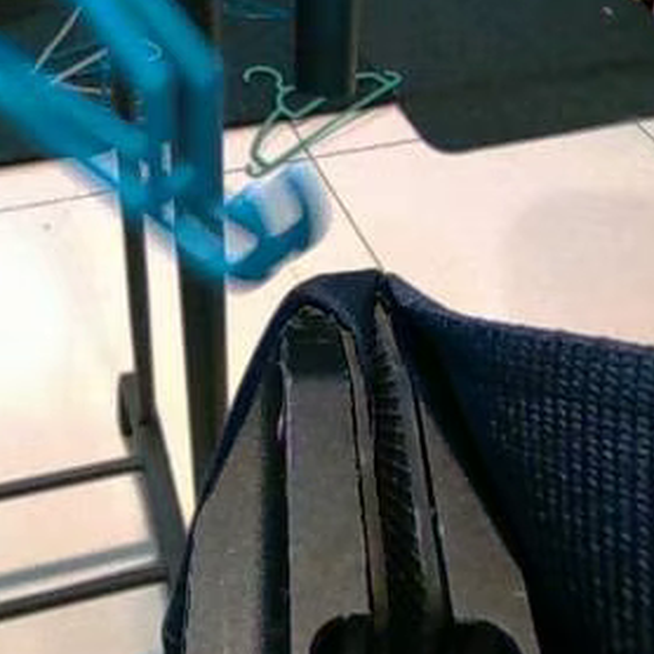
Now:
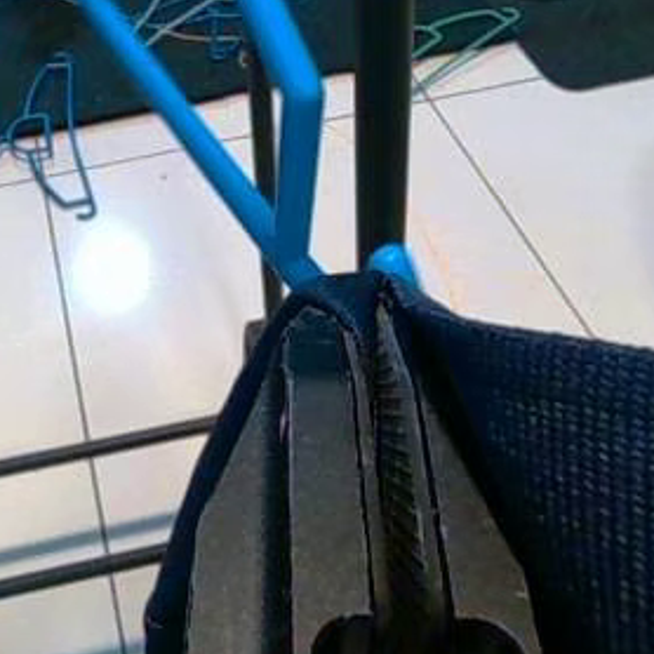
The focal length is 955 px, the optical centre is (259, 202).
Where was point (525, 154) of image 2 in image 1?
[401, 212]
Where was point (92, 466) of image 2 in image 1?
out of view
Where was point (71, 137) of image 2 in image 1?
out of view
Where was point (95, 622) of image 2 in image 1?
out of view
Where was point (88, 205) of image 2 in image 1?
out of view
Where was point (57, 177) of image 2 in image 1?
out of view
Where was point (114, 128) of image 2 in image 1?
out of view
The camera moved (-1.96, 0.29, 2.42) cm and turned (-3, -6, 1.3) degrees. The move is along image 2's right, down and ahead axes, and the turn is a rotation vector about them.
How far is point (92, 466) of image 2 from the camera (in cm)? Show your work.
In image 1: out of view, so can't triangulate
Depth by eye ≈ 89.1 cm
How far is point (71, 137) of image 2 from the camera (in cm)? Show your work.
In image 1: out of view, so can't triangulate
Depth by eye ≈ 122.0 cm
